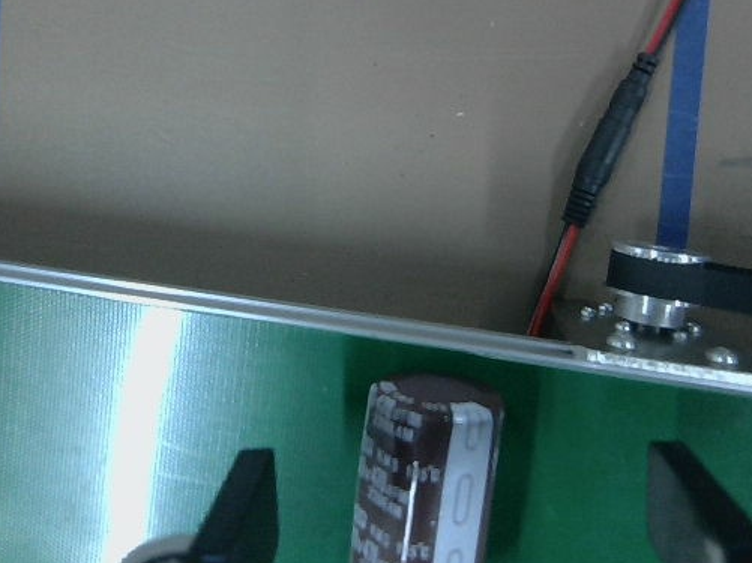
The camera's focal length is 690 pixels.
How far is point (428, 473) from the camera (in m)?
0.153
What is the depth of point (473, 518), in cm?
16.0
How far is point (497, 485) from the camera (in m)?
0.173
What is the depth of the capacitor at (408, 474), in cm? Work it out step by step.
Physical span: about 3.2 cm
Endpoints: (357, 469), (493, 483)
Span in pixels = sqrt((493 - 357)^2 + (483 - 469)^2) = 137 px
Depth = focal length * physical span / span in pixels = 690 * 3.2 / 137 = 16.1 cm
